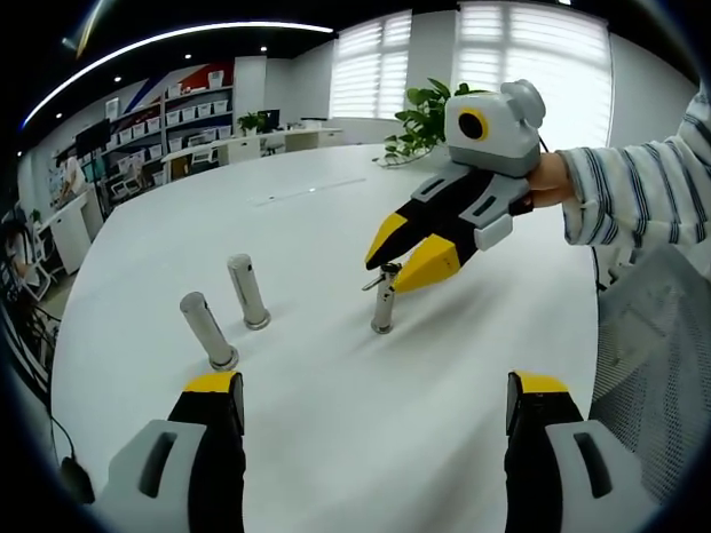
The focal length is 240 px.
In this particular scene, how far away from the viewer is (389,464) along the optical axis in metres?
0.11

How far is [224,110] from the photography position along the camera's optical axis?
348.4cm

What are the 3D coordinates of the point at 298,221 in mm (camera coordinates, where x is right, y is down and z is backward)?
(-92, -72, -376)

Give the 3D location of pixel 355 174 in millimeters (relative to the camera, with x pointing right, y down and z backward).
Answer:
(-2, -256, -640)

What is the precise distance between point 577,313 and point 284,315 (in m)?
0.35

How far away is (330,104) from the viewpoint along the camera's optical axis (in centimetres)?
357.3

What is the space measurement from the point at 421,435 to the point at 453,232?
13.9 centimetres

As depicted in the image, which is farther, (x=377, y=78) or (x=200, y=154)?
(x=200, y=154)

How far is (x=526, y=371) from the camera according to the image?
0.16 m

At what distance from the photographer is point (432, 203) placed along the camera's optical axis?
179 millimetres

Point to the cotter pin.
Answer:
(377, 283)

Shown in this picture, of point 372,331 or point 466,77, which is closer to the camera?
point 372,331

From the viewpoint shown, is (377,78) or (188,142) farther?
(188,142)

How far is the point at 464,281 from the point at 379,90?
3.52m

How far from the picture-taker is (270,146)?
12.923 feet

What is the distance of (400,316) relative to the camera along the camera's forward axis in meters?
0.22

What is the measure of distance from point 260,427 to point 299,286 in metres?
0.15

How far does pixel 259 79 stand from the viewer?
3.58 metres
